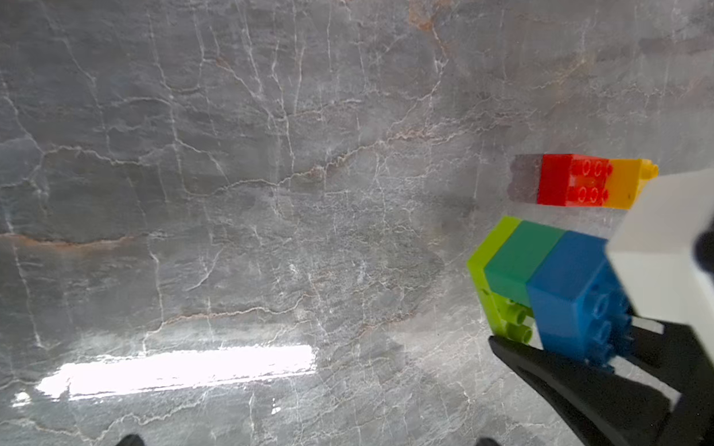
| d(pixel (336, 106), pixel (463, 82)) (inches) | 3.3 |
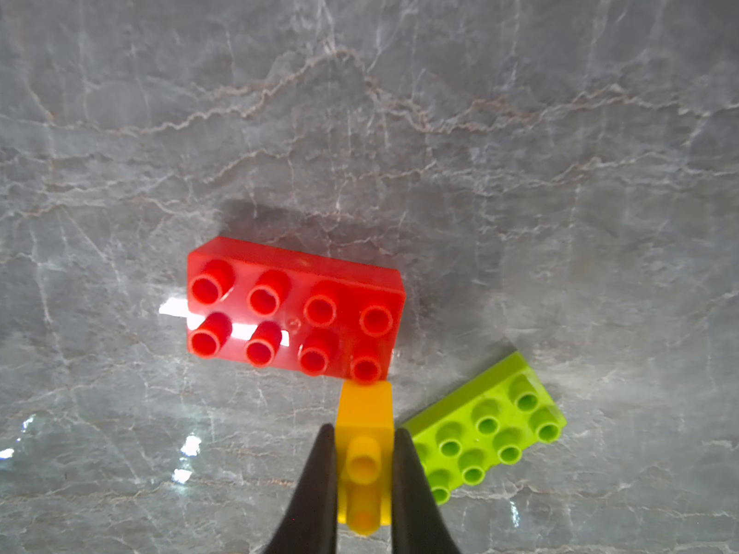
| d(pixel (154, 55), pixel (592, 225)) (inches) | 5.7 |
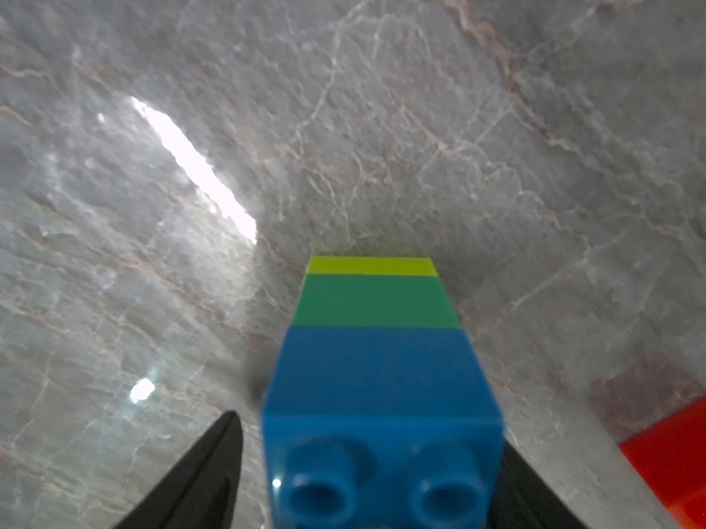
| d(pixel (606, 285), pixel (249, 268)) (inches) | 3.8 |
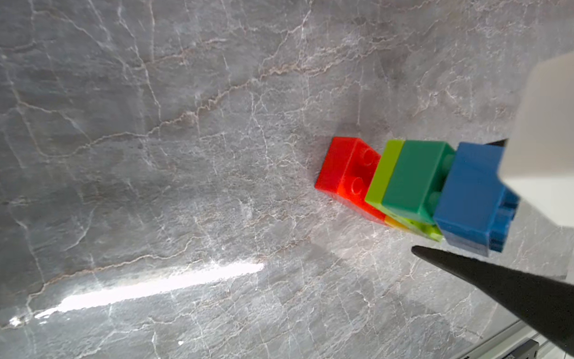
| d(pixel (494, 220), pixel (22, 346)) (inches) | 7.6 |
